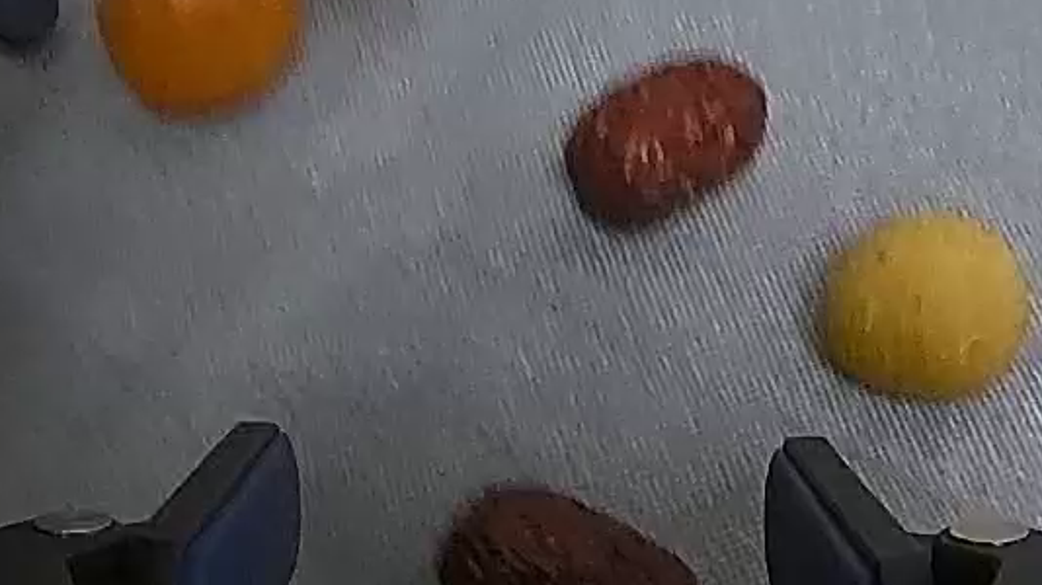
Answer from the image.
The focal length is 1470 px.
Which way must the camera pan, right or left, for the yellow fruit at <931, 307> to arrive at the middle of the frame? right
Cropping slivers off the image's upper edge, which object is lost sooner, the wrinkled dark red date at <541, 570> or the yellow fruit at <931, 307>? the yellow fruit
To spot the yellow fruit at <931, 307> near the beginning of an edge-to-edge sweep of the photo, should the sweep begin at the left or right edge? right
